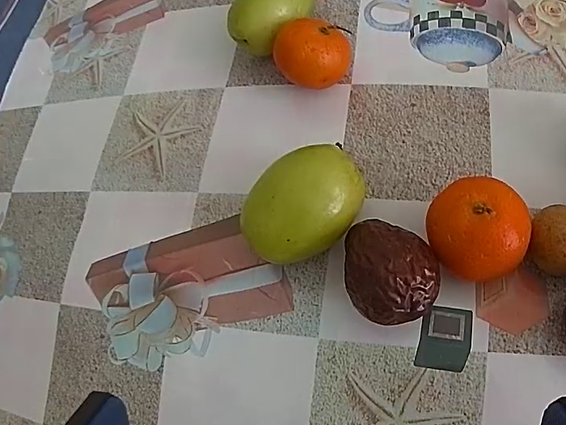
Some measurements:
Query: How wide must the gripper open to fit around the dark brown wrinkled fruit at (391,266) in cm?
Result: 3 cm
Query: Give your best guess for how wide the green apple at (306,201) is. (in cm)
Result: 5 cm
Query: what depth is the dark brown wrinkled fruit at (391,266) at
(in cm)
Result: 16 cm
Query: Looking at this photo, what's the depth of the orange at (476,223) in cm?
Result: 16 cm
